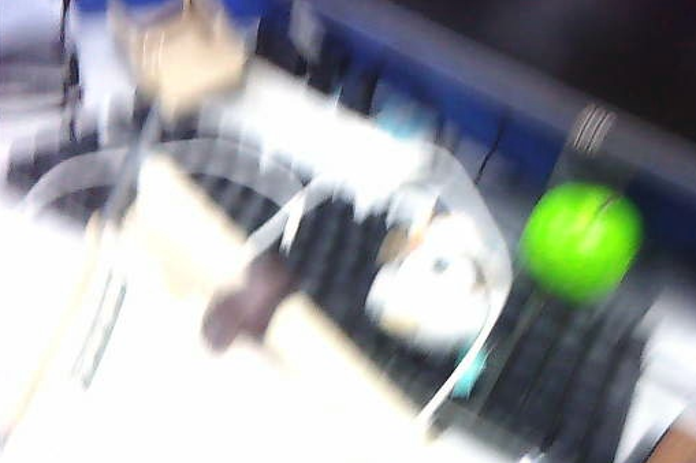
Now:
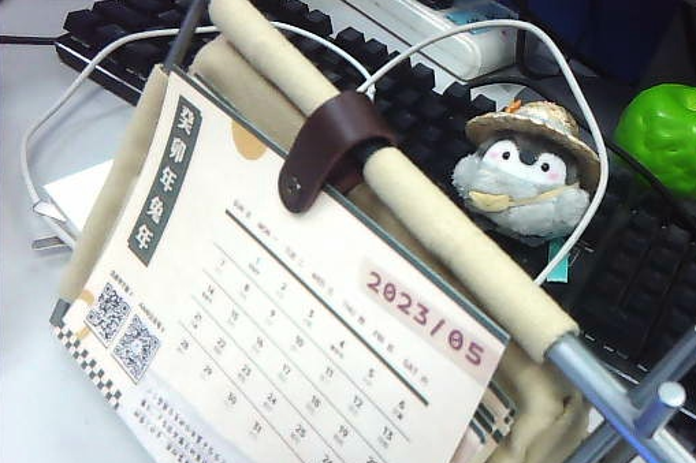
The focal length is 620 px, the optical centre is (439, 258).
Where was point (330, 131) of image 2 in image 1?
[239, 305]
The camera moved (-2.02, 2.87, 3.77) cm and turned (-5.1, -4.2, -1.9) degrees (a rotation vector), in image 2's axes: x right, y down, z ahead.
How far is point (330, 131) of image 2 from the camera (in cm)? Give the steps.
Match in image 1: (239, 305)
Lens distortion: small
With the camera's turn undone = (239, 305) rotated by (5.1, 4.2, 1.9) degrees = (288, 244)
Parallax in y = 244 - 131 = 113 px
Pixels from centre = 244 - 258 = -14 px
Depth = (focal length × move down - pixels from centre × move ahead) / parallax = (620 × 2.87 - (-14) × 3.77) / 113 = (1779.4 - (-52.78)) / 113 = 1832.18 / 113 = 16.2 cm
